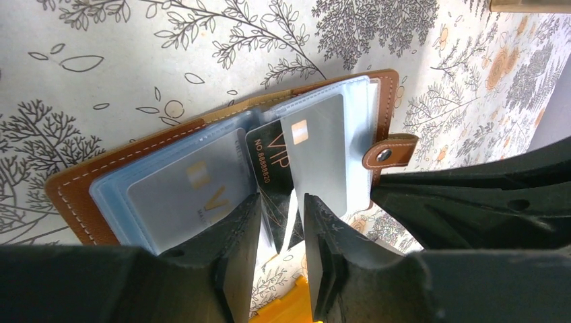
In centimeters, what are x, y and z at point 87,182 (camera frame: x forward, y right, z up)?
(9.7, -6.8, -0.6)

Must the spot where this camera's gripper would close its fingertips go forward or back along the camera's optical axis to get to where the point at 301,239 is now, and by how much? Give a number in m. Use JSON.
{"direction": "forward", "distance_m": 0.032}

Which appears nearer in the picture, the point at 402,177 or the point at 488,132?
the point at 402,177

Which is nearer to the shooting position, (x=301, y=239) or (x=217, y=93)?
(x=217, y=93)

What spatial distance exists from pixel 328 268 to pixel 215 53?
91 millimetres

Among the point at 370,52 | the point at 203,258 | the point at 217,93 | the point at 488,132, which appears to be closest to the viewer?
the point at 203,258

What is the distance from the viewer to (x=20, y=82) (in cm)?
8.1

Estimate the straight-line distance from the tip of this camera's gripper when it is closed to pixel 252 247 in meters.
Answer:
0.04

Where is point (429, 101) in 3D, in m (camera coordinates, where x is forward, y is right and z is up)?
(0.247, 0.123, 0.054)

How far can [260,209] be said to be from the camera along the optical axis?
140 millimetres

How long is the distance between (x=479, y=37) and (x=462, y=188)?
7.08 inches

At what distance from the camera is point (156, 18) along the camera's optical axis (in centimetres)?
9.7

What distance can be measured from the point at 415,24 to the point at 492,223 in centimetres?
13.3

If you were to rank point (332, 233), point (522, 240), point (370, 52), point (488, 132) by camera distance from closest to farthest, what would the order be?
point (332, 233)
point (522, 240)
point (370, 52)
point (488, 132)

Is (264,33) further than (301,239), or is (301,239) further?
(301,239)

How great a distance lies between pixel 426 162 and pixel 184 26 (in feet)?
0.86

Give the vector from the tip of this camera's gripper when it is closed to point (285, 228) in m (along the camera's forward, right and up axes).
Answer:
(0.016, 0.002, -0.018)

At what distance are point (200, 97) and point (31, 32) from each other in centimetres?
5.3

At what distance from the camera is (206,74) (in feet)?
0.38

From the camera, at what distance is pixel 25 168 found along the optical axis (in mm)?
89

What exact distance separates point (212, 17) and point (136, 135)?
52mm

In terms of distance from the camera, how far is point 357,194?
185mm

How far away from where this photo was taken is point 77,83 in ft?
0.29

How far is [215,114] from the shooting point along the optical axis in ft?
0.40

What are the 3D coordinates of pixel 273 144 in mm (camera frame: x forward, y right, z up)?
(133, -6, 9)

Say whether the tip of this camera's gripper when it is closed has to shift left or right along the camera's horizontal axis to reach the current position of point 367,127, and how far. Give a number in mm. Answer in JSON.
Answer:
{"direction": "right", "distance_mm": 47}

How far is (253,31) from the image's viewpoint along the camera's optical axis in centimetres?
12.1
